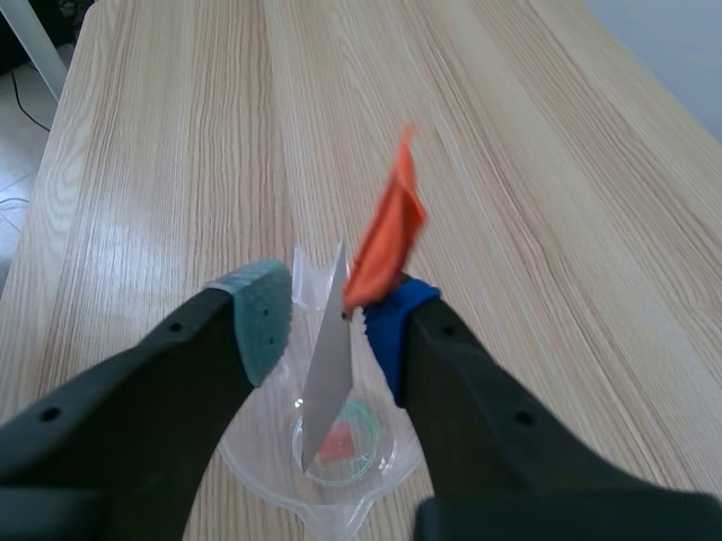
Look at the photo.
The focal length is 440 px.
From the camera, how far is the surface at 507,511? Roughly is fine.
~44 millimeters.
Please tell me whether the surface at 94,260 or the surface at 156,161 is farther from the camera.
The surface at 156,161.
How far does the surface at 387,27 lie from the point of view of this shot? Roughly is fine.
~500 millimeters.
